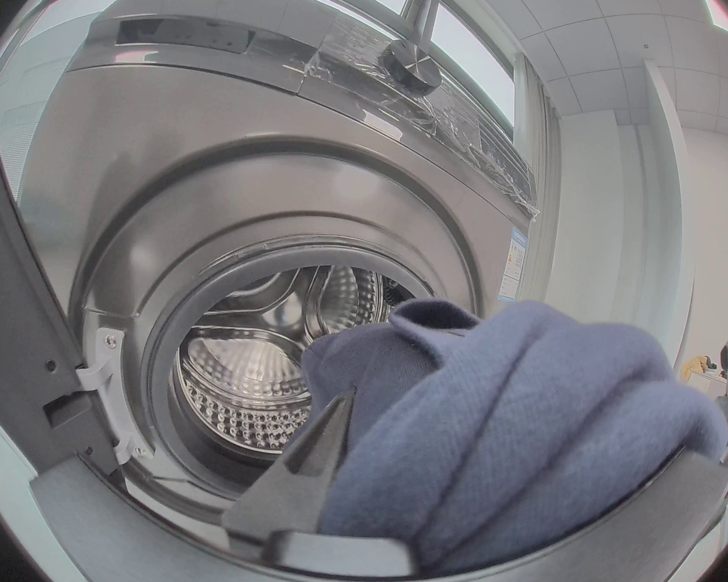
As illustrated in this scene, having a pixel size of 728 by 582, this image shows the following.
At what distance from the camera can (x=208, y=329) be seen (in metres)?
0.388

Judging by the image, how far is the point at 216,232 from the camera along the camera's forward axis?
0.420 ft

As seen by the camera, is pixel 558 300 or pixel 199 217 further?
pixel 558 300

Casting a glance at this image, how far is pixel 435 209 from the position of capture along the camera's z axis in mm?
198

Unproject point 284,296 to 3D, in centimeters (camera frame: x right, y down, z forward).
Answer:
(-16.1, 1.2, 43.2)

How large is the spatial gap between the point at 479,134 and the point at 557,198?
8.188 feet

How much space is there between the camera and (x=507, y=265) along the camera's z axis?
0.279 meters

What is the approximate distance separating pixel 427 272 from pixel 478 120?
0.200m

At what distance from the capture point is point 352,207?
167 millimetres

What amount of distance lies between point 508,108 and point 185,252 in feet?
7.697

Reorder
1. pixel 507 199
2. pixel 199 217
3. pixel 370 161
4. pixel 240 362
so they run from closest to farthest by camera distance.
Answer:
1. pixel 199 217
2. pixel 370 161
3. pixel 507 199
4. pixel 240 362

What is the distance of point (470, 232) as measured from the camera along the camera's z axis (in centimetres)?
22.3

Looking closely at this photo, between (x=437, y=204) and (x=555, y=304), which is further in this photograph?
(x=555, y=304)

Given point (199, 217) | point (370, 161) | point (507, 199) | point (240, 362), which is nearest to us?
point (199, 217)

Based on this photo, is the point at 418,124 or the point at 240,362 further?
the point at 240,362

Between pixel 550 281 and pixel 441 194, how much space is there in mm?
2501

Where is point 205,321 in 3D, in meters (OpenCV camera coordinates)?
(-0.314, 0.064, 0.381)

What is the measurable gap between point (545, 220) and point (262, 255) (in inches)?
87.63

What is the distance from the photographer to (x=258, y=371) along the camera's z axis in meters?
0.451

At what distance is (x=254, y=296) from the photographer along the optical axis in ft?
1.328

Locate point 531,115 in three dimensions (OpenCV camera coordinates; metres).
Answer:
(1.356, -1.429, 1.155)

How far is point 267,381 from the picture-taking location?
462 millimetres

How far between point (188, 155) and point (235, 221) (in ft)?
0.177
